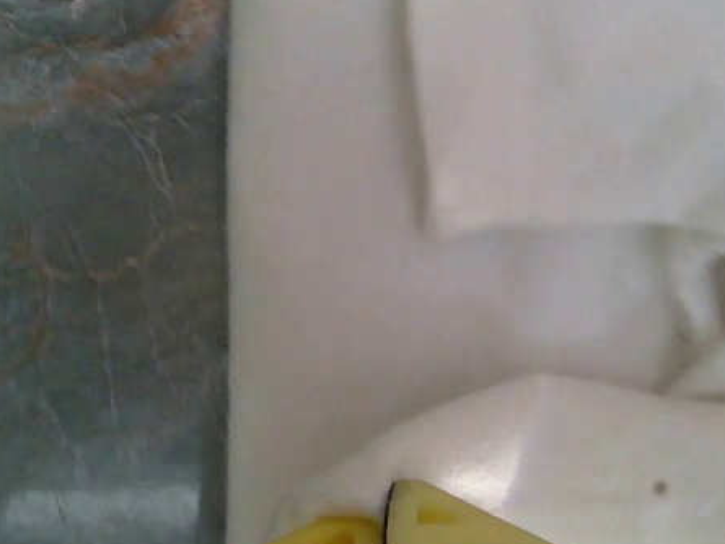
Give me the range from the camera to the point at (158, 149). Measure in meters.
about 0.107 meters
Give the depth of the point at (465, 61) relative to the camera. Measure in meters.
about 0.113 meters
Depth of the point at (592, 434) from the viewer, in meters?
about 0.128 meters
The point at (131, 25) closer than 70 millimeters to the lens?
no
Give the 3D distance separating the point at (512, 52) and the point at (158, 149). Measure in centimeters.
about 6.4 centimeters
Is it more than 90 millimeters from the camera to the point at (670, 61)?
yes
